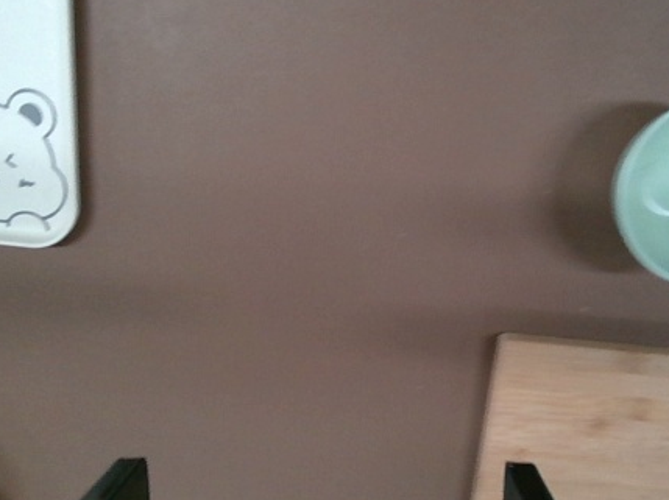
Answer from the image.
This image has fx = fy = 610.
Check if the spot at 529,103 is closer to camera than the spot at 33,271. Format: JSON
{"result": true}
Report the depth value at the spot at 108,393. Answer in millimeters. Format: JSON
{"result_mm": 495}
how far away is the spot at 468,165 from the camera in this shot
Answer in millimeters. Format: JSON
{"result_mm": 423}
